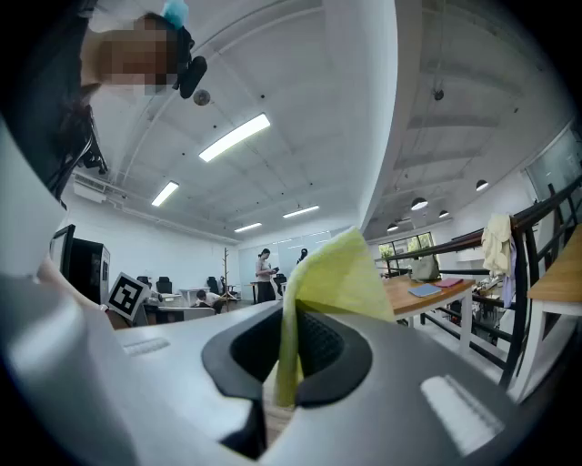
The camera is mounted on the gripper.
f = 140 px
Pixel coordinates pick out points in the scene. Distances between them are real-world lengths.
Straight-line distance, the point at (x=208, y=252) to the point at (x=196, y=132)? 4.30 m
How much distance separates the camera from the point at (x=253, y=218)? 5.96 m
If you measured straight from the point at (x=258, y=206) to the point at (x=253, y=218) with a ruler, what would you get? 0.97 m
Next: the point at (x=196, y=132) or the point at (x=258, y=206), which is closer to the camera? the point at (x=196, y=132)
